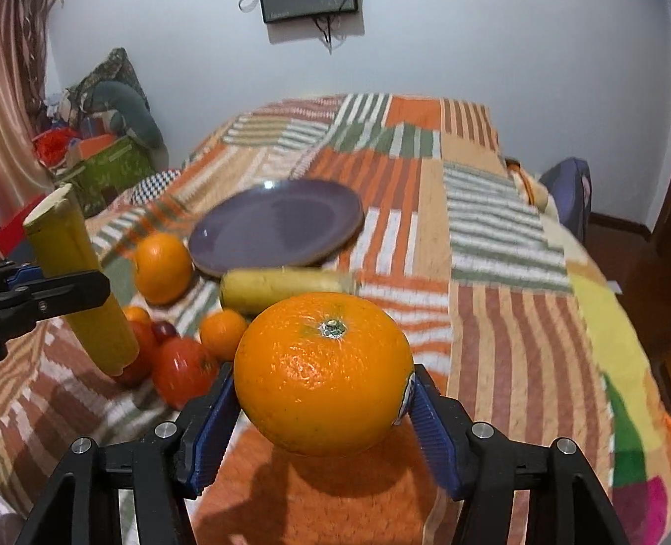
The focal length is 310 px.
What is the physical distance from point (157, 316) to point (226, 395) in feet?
0.672

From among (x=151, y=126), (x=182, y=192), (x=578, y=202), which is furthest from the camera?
(x=151, y=126)

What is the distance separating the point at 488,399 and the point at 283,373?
0.145 metres

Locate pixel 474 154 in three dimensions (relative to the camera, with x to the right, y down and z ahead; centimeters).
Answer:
(24.8, -21.3, 47.8)

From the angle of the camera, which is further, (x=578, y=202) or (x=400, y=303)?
(x=578, y=202)

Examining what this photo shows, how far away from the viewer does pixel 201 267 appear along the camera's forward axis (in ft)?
0.906

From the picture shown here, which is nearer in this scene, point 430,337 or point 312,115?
point 430,337

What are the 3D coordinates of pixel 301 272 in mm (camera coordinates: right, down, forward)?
(-25, 0, 220)

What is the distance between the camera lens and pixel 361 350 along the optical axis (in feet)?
0.285

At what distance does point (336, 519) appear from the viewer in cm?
11.3

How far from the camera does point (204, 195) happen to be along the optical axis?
1.436ft

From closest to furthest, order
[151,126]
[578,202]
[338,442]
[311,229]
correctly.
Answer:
1. [338,442]
2. [311,229]
3. [578,202]
4. [151,126]

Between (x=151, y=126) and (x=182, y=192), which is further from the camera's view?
(x=151, y=126)

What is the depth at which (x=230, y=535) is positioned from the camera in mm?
97

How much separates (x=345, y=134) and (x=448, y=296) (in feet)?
1.307

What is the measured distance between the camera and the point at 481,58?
97.1 centimetres

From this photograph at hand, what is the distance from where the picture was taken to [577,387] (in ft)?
0.494

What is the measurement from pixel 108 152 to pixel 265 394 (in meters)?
1.663

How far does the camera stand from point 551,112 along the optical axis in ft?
3.389

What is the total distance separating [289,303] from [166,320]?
174 mm

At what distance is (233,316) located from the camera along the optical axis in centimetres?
20.4

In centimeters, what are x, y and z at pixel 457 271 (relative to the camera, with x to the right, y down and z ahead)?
(10.5, -0.2, 24.9)

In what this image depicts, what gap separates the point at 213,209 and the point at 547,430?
1.331 feet
